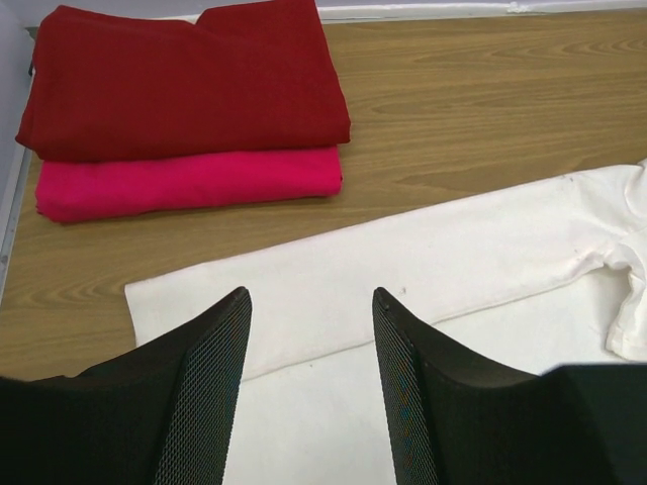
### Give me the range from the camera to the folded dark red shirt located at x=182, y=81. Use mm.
362 millimetres.

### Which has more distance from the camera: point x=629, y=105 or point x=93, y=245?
Point x=629, y=105.

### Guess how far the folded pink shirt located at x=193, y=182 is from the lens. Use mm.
348 millimetres.

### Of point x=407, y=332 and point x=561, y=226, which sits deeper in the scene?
Point x=561, y=226.

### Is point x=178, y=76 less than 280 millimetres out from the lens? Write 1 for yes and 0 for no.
0

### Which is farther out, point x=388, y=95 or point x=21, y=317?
Point x=388, y=95.

